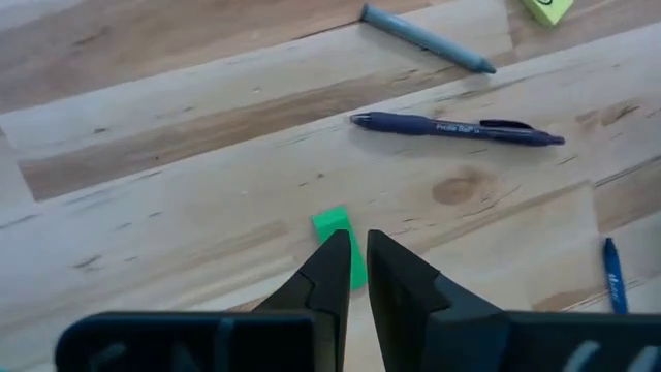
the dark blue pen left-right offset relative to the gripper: 0.062 m right
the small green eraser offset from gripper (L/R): 0.010 m left
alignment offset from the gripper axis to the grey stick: 0.043 m right, 0.071 m up
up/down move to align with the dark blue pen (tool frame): 0.021 m up
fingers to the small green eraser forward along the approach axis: 0.081 m
